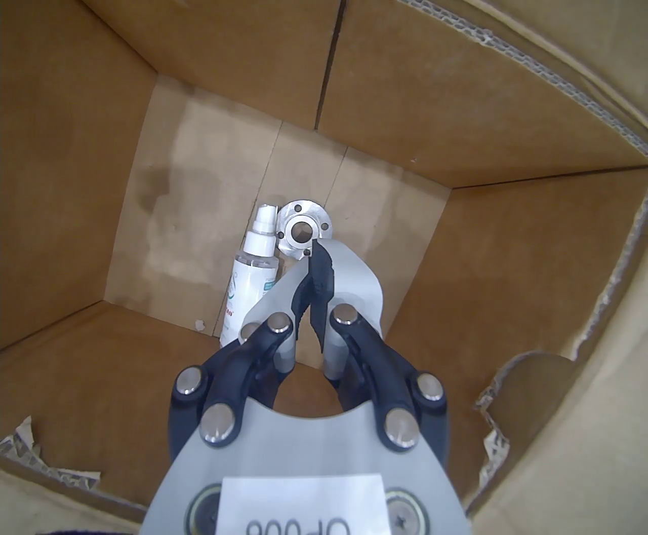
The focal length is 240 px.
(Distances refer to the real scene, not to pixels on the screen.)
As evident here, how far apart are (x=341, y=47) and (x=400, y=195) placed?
0.493 ft

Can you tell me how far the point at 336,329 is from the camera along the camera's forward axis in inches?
3.36

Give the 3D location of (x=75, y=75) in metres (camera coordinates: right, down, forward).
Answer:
(-0.142, -0.112, 0.130)

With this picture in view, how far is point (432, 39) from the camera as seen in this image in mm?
77

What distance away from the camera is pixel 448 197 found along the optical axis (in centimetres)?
22.9

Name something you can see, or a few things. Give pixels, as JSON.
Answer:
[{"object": "metal ring", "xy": [304, 231]}]

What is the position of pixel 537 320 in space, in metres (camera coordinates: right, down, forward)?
(0.115, 0.030, 0.117)

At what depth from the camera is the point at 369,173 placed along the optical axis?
8.73 inches

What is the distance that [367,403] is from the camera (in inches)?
2.47

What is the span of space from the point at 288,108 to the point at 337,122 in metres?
0.040

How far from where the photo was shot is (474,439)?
0.413ft

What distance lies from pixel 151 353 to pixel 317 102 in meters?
0.226

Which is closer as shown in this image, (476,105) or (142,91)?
(476,105)

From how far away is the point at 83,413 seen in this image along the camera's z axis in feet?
0.425

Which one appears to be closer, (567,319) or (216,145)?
(567,319)

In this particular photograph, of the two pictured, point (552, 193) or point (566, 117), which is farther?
point (552, 193)

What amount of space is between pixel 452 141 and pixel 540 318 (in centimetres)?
10.8

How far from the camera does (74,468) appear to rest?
0.341 feet
